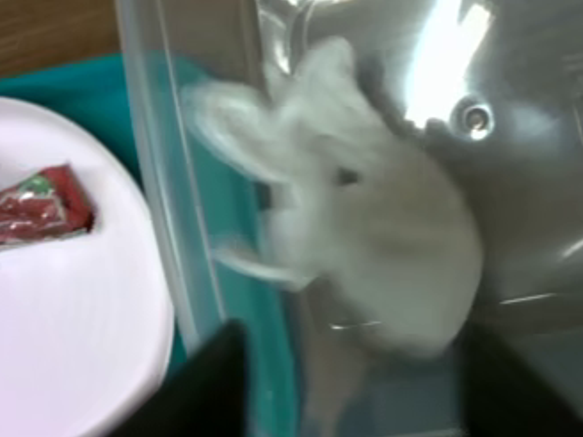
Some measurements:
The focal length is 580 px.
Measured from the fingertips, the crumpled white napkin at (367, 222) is 0.13 metres away.
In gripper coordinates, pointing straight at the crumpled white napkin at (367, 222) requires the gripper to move down.
